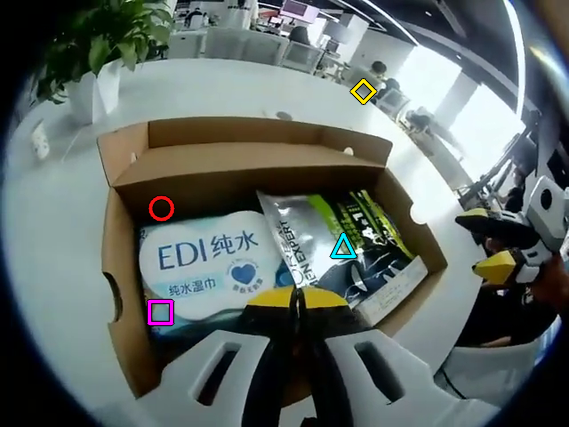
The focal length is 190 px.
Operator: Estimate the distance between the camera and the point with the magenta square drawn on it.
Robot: 86 millimetres.
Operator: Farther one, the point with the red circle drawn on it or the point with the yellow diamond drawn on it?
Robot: The point with the yellow diamond drawn on it.
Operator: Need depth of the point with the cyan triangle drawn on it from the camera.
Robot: 161 millimetres.
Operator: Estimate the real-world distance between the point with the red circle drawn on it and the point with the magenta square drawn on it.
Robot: 79 millimetres.
